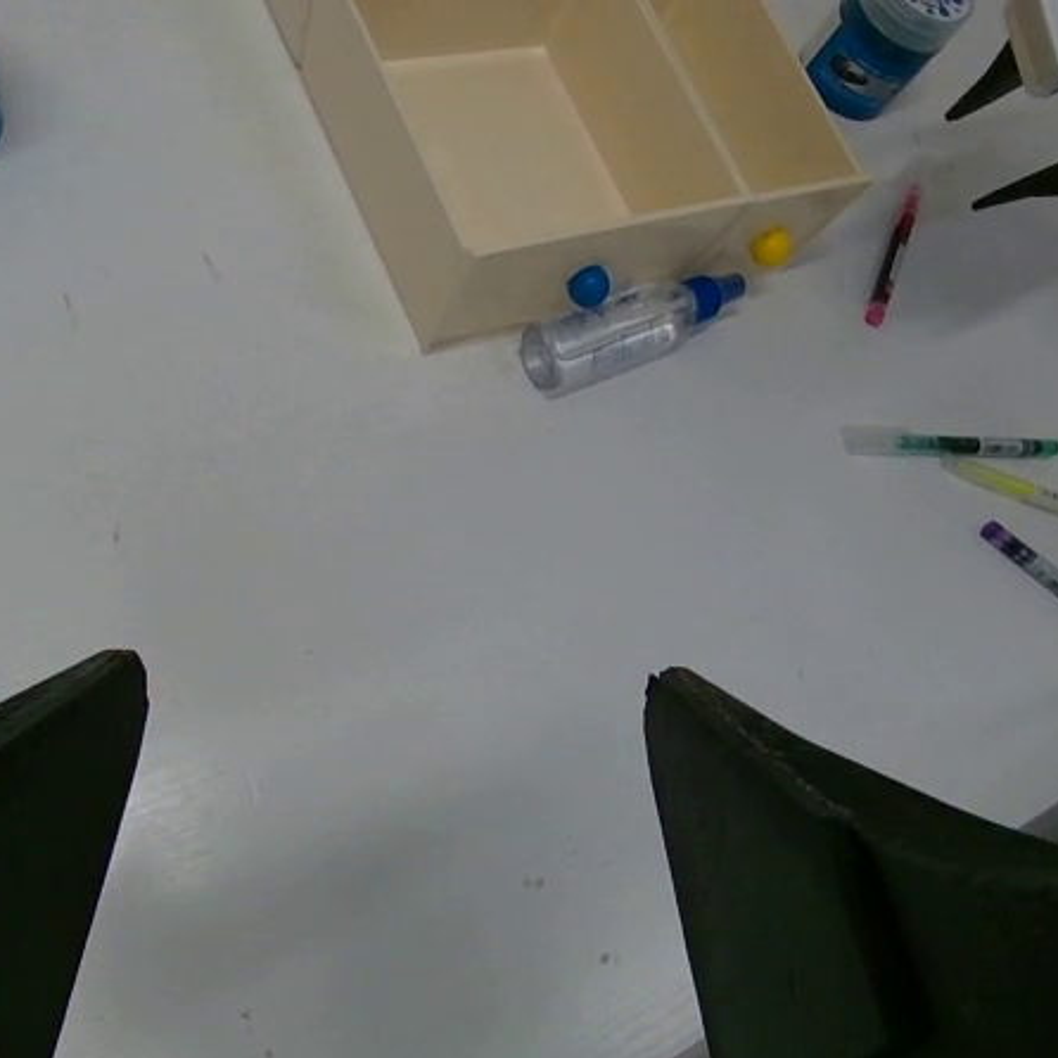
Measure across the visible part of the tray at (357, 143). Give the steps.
Actual span ~ 23.7 cm
Edges: (345, 177), (797, 61)
Apparent span = sqrt((797 - 345)**2 + (177 - 61)**2) = 467 px
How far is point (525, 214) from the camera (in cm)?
47.0
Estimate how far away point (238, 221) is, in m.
0.424
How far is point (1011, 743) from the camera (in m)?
0.452
